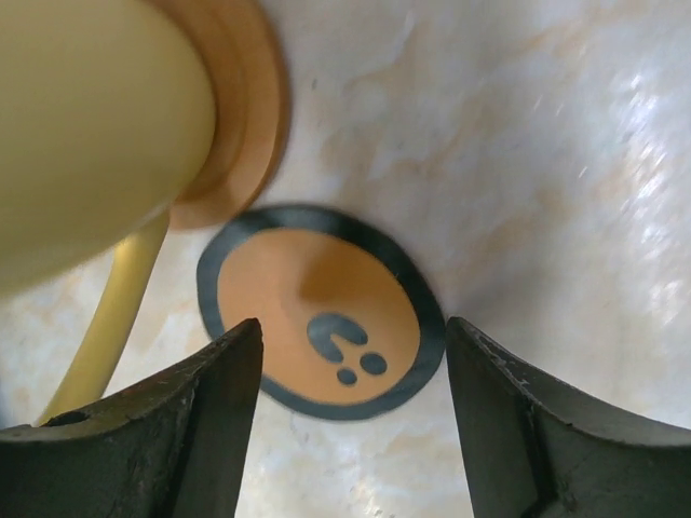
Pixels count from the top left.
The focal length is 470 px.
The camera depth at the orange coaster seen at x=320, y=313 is 16.1cm.
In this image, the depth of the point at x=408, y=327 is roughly 15.2cm.
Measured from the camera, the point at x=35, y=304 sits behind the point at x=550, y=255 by 8.4cm.
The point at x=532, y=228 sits 13.0cm from the camera.
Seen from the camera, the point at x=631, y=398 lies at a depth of 13.7cm.
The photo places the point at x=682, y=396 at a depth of 13.2cm.
